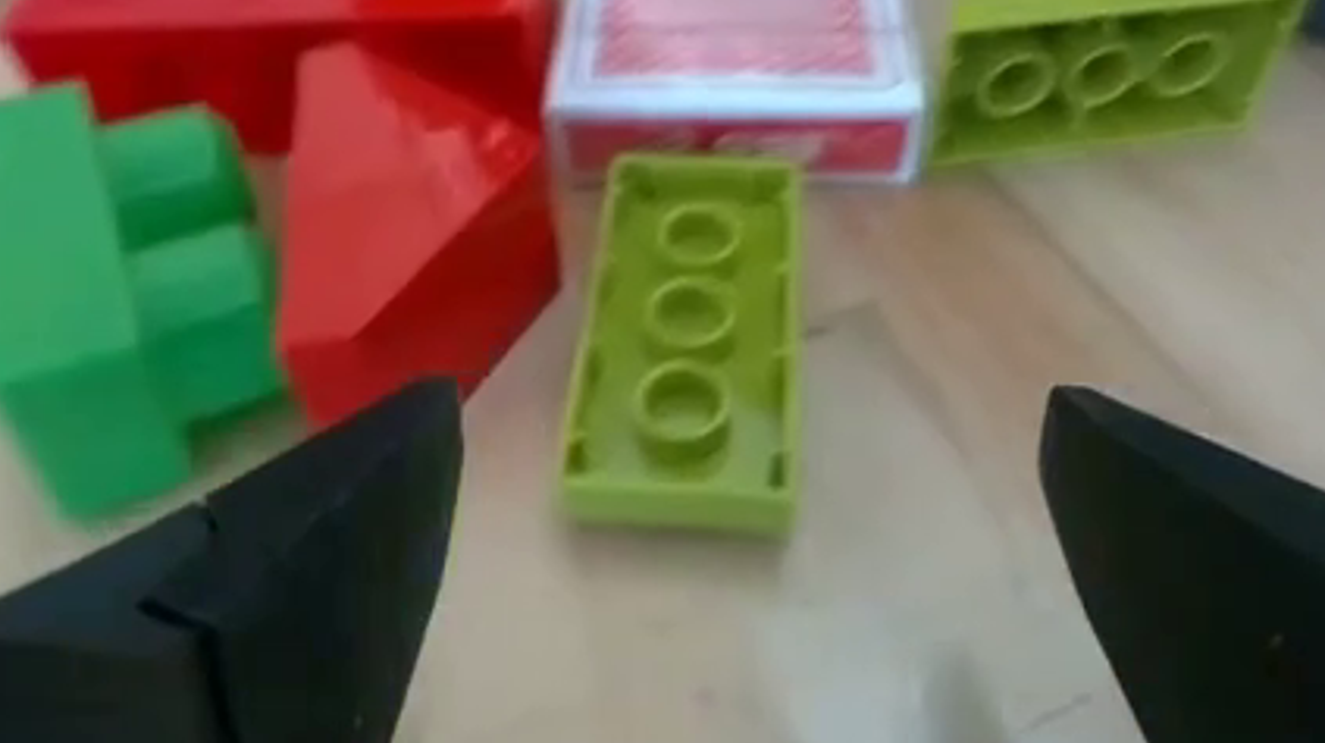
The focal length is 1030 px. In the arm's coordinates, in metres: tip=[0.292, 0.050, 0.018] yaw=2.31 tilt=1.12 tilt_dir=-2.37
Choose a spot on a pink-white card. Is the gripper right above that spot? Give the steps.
Pink-white card: pixel (737, 7)
Going straight down, the gripper lands at: (757, 580)
Error right in the picture ≈ 0.003 m
Error up in the picture ≈ 0.107 m
Picture right, in the arm's axes = (cos(yaw), sin(yaw)) = (cos(2.31), sin(2.31)) = (-0.674, 0.739)
Picture up, in the arm's axes = (-sin(yaw), cos(yaw)) = (-0.739, -0.674)
Move = error right × picture right + error up × picture up = 0.003 × (-0.674, 0.739) + 0.107 × (-0.739, -0.674) = (-0.081, -0.070) m
Target = tip + move = (0.292, 0.050) + (-0.081, -0.070) = (0.211, -0.020) m
Distance to move = √((-0.081)² + (-0.070)²) = 0.107 m
Lined up (within 0.02 m)? 0.107 ≥ 0.02, so no
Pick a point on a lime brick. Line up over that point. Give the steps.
Lime brick: pixel (687, 337)
Going straight down, the gripper lands at: (757, 580)
Error right in the picture ≈ -0.009 m
Error up in the picture ≈ 0.031 m
Picture right, in the arm's axes = (cos(yaw), sin(yaw)) = (cos(2.31), sin(2.31)) = (-0.674, 0.739)
Picture up, in the arm's axes = (-sin(yaw), cos(yaw)) = (-0.739, -0.674)
Move = error right × picture right + error up × picture up = -0.009 × (-0.674, 0.739) + 0.031 × (-0.739, -0.674) = (-0.017, -0.028) m
Target = tip + move = (0.292, 0.050) + (-0.017, -0.028) = (0.275, 0.022) m
Distance to move = √((-0.017)² + (-0.028)²) = 0.033 m
Lined up to begin with (within 0.02 m)? 0.033 ≥ 0.02, so no
